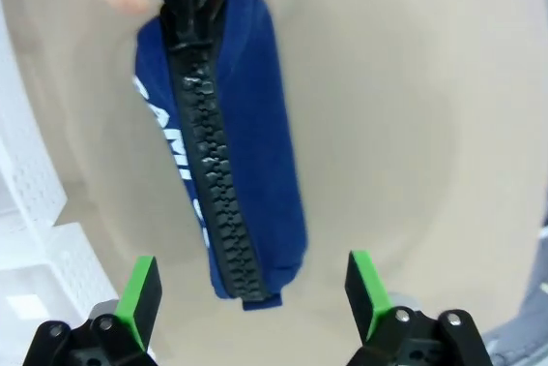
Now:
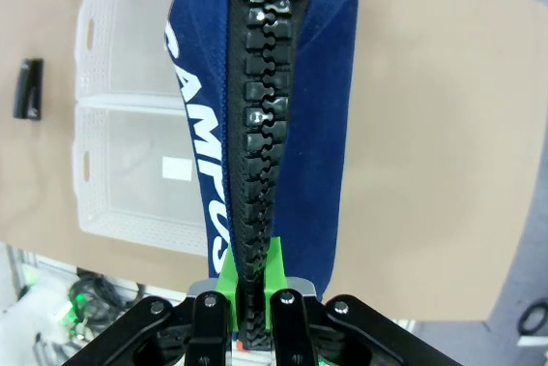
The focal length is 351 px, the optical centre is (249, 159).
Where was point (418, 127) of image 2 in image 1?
[345, 138]
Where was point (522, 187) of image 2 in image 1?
[538, 154]
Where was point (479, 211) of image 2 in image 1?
[482, 216]
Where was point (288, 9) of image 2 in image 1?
moved
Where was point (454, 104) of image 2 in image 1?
[402, 69]
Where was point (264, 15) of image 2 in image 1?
moved
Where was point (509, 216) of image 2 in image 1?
[526, 201]
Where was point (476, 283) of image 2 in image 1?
[494, 293]
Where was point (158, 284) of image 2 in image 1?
out of view
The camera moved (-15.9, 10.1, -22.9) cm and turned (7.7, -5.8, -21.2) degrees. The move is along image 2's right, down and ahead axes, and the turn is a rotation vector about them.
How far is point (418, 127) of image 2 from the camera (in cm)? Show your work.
Match in image 1: (345, 138)
Lens distortion: too large to triangulate
Depth by eye ~ 49.0 cm
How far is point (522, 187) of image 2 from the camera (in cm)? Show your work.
Match in image 1: (538, 154)
Lens distortion: too large to triangulate
Depth by eye ~ 47.4 cm
